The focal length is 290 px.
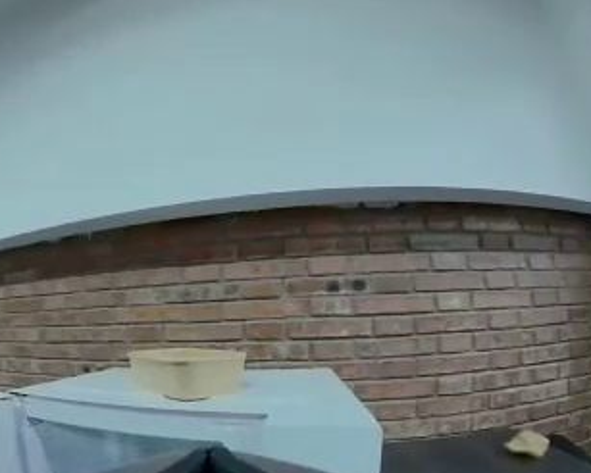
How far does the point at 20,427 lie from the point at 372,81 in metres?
1.094

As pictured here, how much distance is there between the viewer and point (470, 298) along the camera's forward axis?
0.814 meters

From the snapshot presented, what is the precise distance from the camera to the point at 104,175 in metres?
0.737

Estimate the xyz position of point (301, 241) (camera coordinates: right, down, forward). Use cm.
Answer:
(1.7, 1.3, 83.3)

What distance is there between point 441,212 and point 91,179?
1.036 meters

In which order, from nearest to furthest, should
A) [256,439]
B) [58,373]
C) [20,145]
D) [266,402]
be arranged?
[256,439]
[266,402]
[58,373]
[20,145]

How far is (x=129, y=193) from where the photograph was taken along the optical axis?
722mm

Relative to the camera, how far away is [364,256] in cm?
83.1

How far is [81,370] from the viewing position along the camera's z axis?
67.6 cm

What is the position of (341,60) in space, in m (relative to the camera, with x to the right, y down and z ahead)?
(0.155, -0.528, 0.871)

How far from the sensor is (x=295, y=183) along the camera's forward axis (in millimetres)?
741

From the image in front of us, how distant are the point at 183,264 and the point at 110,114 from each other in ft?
1.803

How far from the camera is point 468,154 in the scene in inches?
31.32

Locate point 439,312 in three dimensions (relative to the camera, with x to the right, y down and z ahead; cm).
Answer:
(41.2, 19.5, 79.7)

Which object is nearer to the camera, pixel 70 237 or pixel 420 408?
pixel 420 408

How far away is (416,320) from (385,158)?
1.413 ft

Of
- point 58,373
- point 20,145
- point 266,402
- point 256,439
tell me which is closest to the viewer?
point 256,439

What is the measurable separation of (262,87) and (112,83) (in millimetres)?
514

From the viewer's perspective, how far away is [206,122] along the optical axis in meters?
0.791

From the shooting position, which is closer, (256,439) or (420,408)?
(256,439)

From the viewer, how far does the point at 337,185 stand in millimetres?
744

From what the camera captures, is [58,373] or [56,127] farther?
[56,127]

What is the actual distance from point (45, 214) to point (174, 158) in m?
0.453
